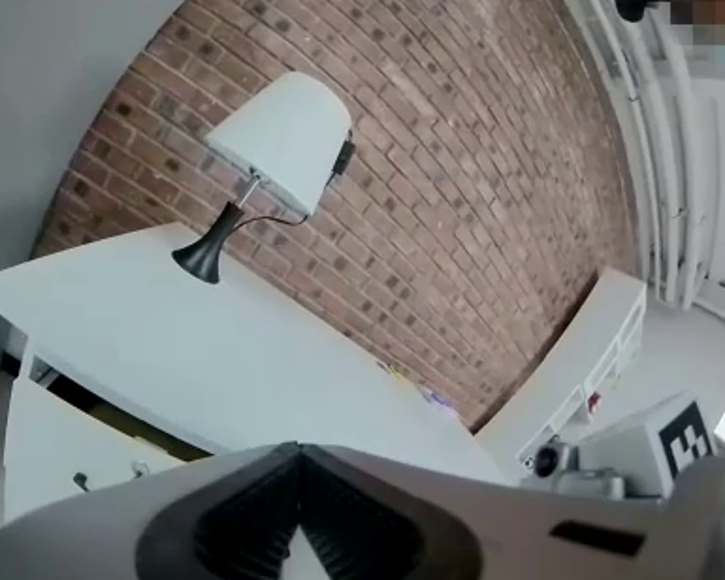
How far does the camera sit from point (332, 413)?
15.5 in
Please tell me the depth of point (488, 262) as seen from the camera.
46.0 in
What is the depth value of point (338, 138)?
17.1 in
